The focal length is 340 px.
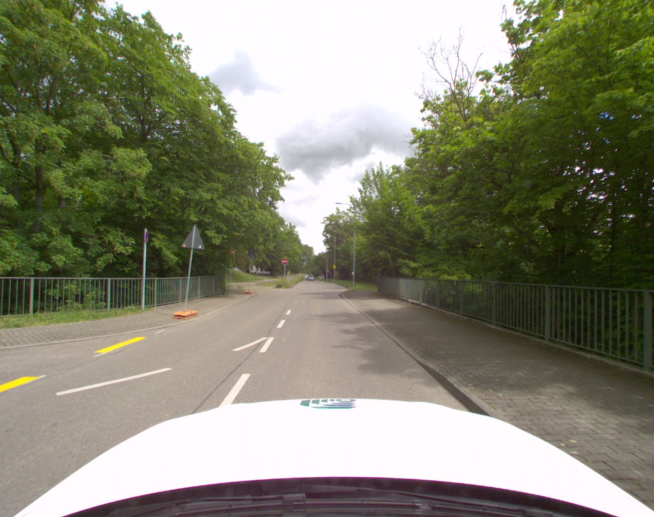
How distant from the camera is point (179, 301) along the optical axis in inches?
587

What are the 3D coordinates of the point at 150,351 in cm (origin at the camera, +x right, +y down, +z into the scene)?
(-338, 176, 643)

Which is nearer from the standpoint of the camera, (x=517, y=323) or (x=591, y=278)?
(x=517, y=323)

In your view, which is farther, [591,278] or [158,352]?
[591,278]

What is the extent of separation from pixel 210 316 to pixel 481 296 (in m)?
8.57

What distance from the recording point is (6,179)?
10.0 meters

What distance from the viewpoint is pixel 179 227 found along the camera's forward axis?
17.3 m

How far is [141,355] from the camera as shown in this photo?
6.17m

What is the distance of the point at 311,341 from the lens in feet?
24.7

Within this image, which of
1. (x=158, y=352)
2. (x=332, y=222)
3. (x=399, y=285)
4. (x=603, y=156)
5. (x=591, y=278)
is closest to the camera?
(x=603, y=156)

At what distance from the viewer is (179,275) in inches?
664

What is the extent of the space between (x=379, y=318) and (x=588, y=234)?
592 cm

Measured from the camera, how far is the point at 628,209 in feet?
19.4

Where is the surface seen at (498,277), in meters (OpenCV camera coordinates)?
(4.97, 0.55, 10.00)

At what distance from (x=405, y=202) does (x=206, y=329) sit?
13.1 metres

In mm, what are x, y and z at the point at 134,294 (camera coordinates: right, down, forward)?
(-8965, 1677, 15777)

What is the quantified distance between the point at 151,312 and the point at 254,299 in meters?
8.03

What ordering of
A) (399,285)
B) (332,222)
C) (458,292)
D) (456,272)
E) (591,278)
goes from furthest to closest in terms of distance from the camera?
(332,222) → (399,285) → (456,272) → (458,292) → (591,278)

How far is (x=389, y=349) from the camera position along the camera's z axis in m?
6.70

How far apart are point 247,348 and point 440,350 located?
3.78 metres

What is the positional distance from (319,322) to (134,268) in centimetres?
1206

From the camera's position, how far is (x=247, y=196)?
19252 millimetres
